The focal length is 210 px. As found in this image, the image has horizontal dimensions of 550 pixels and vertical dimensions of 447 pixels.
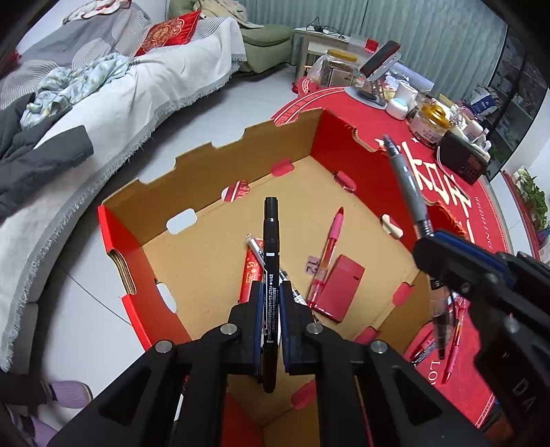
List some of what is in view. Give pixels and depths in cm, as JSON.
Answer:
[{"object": "black marker", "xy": [271, 233], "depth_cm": 12.1}, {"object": "cardboard box", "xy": [193, 172], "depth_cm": 20.1}]

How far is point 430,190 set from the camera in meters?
0.321

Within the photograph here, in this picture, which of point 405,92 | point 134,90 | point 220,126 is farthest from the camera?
point 220,126

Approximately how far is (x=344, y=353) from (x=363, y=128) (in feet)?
1.542

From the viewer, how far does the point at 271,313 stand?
0.359 feet

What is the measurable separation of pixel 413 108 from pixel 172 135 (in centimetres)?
112.8

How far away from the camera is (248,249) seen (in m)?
0.222

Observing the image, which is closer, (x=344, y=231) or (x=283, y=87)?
(x=344, y=231)

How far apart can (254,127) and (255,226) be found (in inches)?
4.46

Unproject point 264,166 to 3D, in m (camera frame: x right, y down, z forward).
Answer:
(-0.007, -0.090, 0.270)

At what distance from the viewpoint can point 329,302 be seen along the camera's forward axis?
19.7 cm

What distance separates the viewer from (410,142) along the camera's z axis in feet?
1.317

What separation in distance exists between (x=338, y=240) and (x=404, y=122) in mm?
501

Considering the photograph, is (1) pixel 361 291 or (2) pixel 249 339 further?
(1) pixel 361 291

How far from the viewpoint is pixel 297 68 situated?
1.244 meters

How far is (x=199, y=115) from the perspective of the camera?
1104mm

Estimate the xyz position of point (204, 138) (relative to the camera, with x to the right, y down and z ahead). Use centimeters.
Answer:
(-34.6, -50.9, 99.4)

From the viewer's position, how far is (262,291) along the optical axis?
11.1cm
